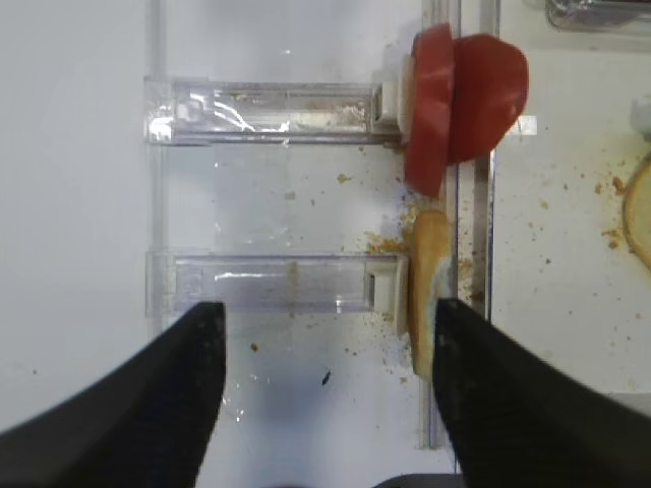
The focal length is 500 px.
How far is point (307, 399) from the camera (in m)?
0.31
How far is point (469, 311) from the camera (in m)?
0.11
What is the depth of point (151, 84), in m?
0.30
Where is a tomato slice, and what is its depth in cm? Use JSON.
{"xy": [491, 70], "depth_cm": 23.1}
